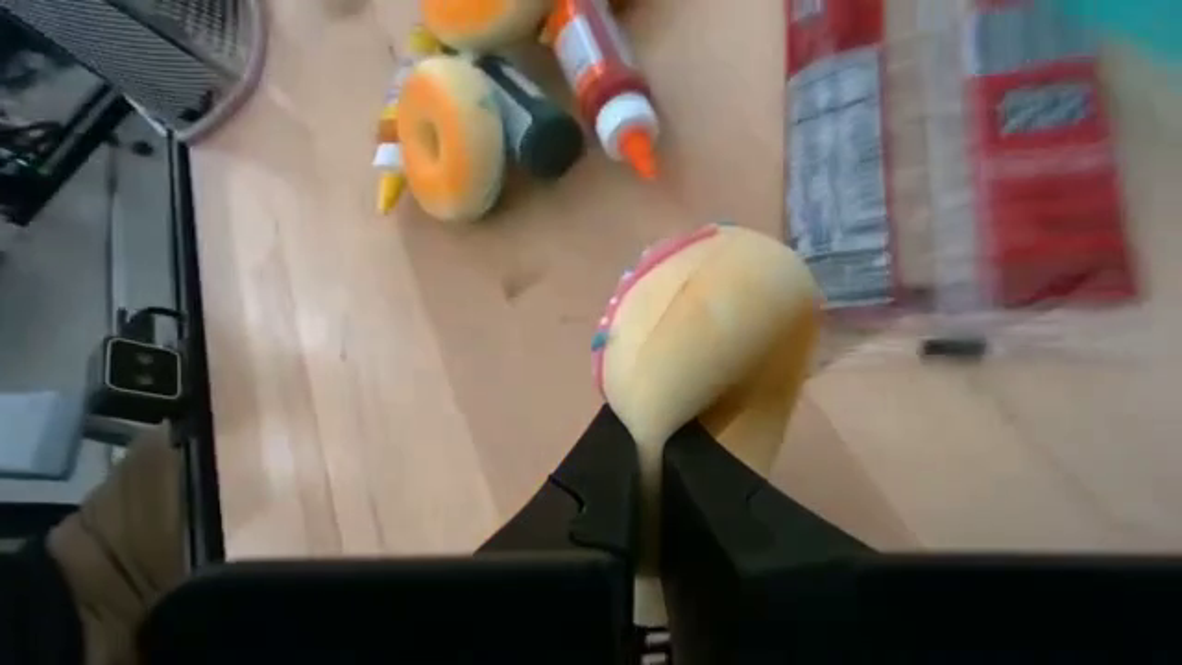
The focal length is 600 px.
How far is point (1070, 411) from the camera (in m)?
0.18
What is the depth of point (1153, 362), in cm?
17.7
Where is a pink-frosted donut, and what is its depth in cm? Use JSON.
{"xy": [711, 333], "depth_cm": 9.7}
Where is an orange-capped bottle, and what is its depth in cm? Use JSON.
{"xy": [595, 74], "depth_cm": 27.9}
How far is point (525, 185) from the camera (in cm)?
32.5
